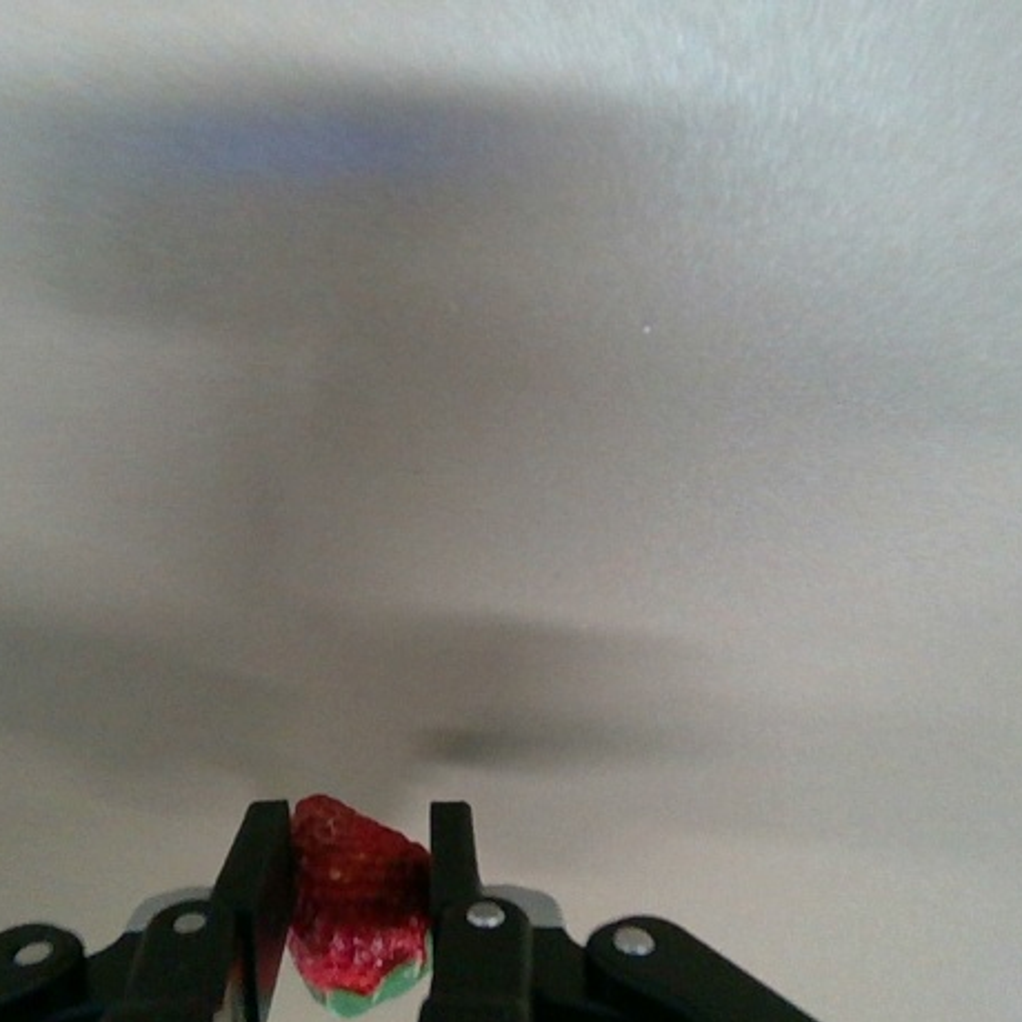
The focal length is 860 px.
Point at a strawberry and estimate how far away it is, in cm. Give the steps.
Location: (358, 938)
Endpoints: (358, 1012), (362, 816)
Apparent span = sqrt((362 - 358)^2 + (1012 - 816)^2) = 196 px
True span ≈ 3.4 cm
Depth = focal length * true span / apparent span = 860 * 3.4 / 196 = 14.9 cm
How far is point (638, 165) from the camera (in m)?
0.135
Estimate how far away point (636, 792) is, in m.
0.189
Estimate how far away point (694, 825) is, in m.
0.191
